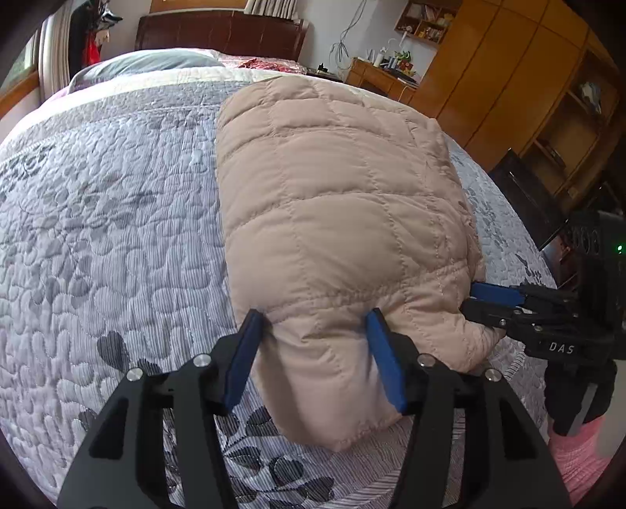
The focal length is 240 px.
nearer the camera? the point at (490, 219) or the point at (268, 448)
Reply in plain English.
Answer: Of the point at (490, 219) and the point at (268, 448), the lower depth value goes to the point at (268, 448).
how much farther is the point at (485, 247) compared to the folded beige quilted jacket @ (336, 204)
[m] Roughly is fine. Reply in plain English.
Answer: Taking the folded beige quilted jacket @ (336, 204) as the reference, the point at (485, 247) is farther away by 0.19 meters.
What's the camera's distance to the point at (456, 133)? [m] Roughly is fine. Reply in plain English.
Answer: Seen from the camera, the point at (456, 133) lies at a depth of 1.43 meters.
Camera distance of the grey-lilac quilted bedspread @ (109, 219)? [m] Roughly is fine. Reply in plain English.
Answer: The camera is separated from the grey-lilac quilted bedspread @ (109, 219) by 0.16 meters.
